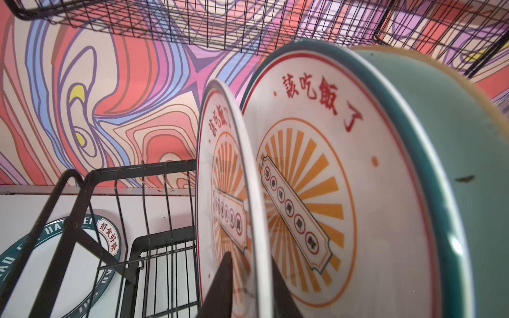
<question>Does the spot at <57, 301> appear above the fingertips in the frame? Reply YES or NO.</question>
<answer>NO</answer>
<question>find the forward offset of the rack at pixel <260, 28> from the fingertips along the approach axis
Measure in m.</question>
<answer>Approx. 0.289 meters</answer>
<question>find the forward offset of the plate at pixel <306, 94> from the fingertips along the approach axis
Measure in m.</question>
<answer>Approx. 0.046 meters</answer>
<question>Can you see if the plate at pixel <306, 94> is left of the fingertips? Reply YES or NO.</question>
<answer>NO</answer>
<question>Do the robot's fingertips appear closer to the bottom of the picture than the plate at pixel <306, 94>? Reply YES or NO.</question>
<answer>YES</answer>
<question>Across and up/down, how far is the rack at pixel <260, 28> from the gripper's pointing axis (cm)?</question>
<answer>Right by 3.2 centimeters, up by 13.5 centimeters</answer>
